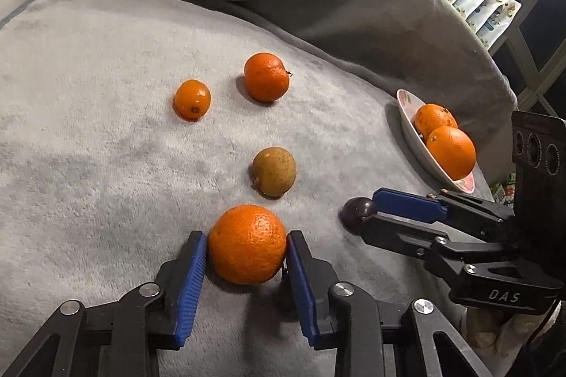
Could you tell me the width of the small orange fruit at (x=248, y=238)? No need to be exact.
3 centimetres.
Which is nearer in depth, the tangerine at (x=429, y=117) or the small orange fruit at (x=248, y=238)?
The small orange fruit.
which one is more distant the smaller orange fruit at (x=191, y=101) or the grey blanket at (x=51, y=175)
The smaller orange fruit.
